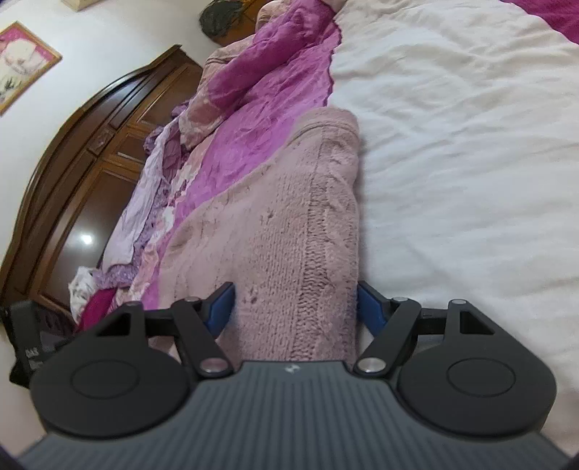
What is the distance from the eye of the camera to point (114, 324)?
69 millimetres

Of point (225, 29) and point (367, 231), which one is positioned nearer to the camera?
point (367, 231)

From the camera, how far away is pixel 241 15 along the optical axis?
1752 mm

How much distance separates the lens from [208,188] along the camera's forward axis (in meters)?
0.476

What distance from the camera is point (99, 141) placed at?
44.08 inches

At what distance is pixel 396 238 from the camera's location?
0.151 meters

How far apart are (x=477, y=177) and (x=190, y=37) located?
252.6cm

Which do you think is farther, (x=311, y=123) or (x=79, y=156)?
(x=79, y=156)

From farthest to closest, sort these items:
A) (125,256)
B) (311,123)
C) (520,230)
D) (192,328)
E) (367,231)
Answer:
(125,256)
(311,123)
(367,231)
(520,230)
(192,328)

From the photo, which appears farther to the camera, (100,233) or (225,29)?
(225,29)

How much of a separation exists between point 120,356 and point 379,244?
14.4 cm

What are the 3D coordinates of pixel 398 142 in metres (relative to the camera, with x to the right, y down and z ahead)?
(0.081, -0.062, 0.190)

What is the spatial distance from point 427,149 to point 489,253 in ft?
0.294

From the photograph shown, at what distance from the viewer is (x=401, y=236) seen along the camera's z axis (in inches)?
5.86

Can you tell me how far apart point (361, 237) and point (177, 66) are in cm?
201.7

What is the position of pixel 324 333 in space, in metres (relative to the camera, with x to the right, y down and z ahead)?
(0.013, 0.046, 0.105)

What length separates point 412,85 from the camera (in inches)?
8.18

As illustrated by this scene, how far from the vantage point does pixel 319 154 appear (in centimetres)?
17.9

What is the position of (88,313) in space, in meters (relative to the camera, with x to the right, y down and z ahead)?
(-0.593, 0.259, 0.578)

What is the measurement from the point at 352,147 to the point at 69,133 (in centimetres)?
151.8

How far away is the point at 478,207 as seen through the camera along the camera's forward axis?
0.399 ft

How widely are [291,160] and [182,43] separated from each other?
7.606 ft

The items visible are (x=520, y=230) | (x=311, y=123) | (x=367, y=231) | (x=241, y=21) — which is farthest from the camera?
(x=241, y=21)
